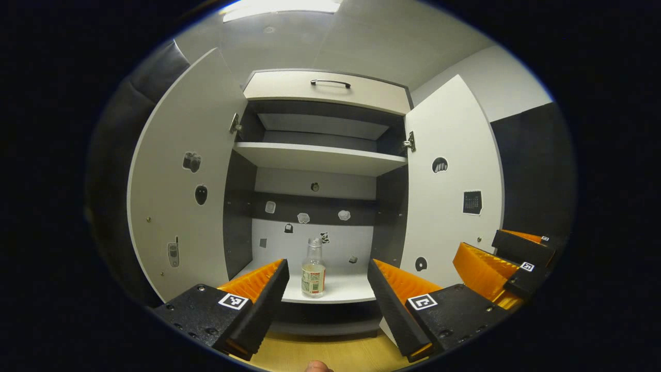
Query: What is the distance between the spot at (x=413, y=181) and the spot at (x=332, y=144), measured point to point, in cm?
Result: 38.4 centimetres
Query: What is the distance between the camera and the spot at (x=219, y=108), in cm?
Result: 23.8 centimetres
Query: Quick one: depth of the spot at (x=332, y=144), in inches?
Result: 25.5 inches
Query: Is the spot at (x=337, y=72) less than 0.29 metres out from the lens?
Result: No
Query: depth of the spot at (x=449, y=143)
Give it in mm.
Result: 247 millimetres
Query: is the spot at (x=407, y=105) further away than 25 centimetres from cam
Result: Yes
